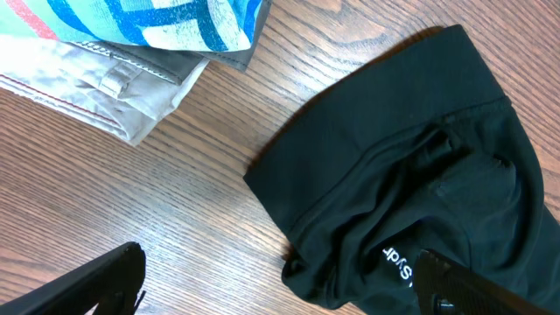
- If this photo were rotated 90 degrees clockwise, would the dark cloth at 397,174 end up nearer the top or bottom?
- bottom
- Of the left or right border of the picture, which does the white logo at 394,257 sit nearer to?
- right
